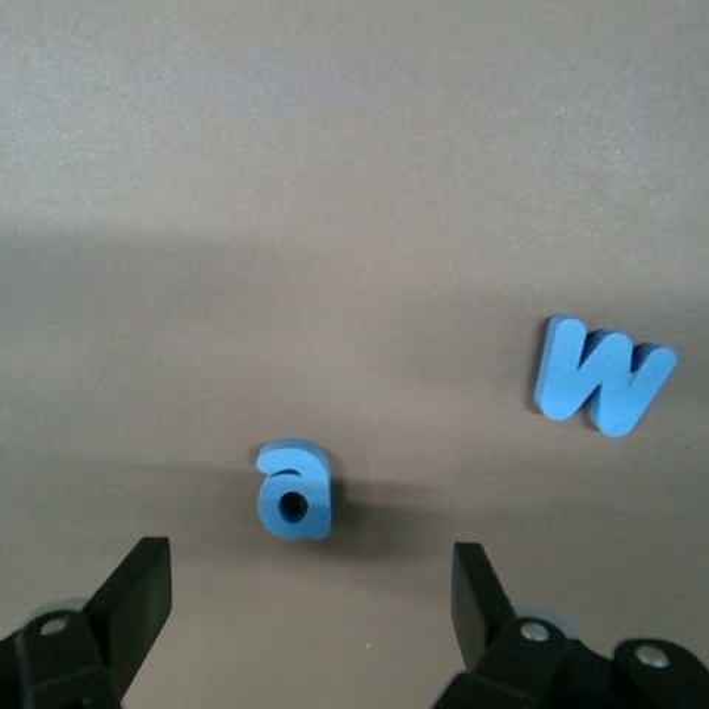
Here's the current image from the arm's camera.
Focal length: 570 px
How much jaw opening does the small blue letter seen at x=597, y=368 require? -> Best guess: 0.036 m.
